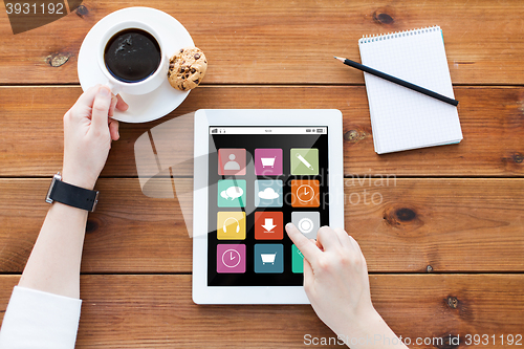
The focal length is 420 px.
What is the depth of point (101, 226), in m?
0.535
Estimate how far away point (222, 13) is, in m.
0.551
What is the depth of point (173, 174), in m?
0.539
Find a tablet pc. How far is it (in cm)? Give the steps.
Location: (260, 199)
Endpoints: (231, 302), (289, 111)
Size in pixels = sqrt((289 - 231)**2 + (302 - 111)**2) = 200 px
Actual size ~ 24.9 cm
Depth = focal length * actual size / size in pixels = 420 * 24.9 / 200 = 52.3 cm
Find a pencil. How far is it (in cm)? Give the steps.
Location: (397, 81)
Endpoints: (335, 57), (457, 104)
Size in pixels = sqrt((457 - 335)**2 + (104 - 57)**2) = 131 px
Actual size ~ 16.5 cm
Depth = focal length * actual size / size in pixels = 420 * 16.5 / 131 = 52.9 cm
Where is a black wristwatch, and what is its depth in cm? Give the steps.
Location: (71, 195)
Endpoints: (49, 188), (96, 202)
Size in pixels = sqrt((96 - 49)**2 + (202 - 188)**2) = 49 px
Actual size ~ 5.9 cm
Depth = focal length * actual size / size in pixels = 420 * 5.9 / 49 = 50.6 cm
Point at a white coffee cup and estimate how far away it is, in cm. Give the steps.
Location: (132, 85)
Endpoints: (116, 23), (145, 93)
Size in pixels = sqrt((145 - 116)**2 + (93 - 23)**2) = 76 px
Actual size ~ 8.5 cm
Depth = focal length * actual size / size in pixels = 420 * 8.5 / 76 = 47.0 cm
